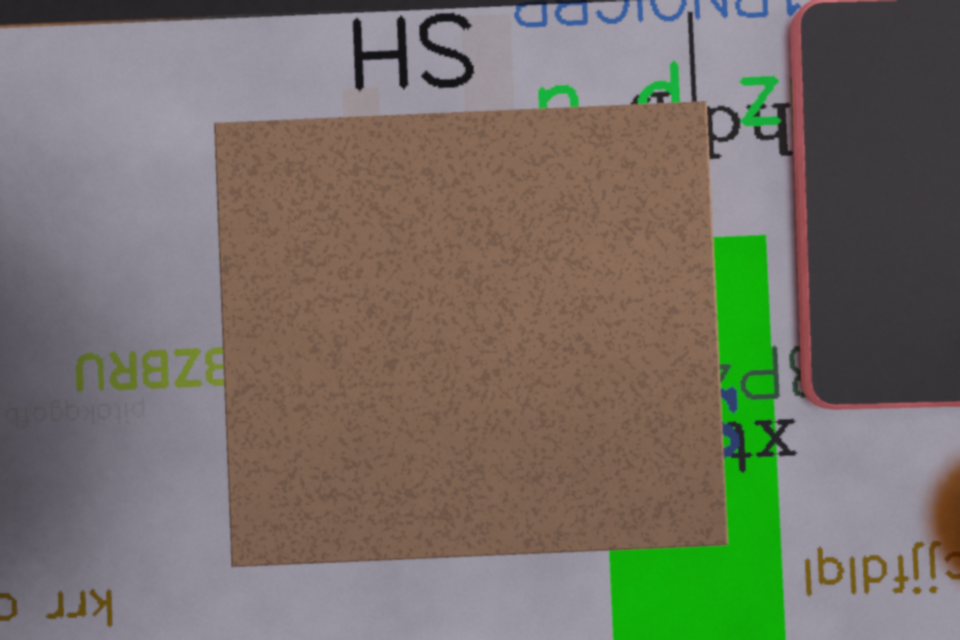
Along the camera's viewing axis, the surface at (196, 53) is 42.6 cm out.
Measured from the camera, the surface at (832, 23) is 41.8 cm away.
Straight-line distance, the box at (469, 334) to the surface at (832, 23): 18.3 cm.
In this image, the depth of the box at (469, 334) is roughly 37.3 cm.
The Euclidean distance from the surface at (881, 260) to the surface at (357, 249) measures 19.5 cm.
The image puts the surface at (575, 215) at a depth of 37.4 cm.
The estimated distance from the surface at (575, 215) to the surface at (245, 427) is 13.1 cm.
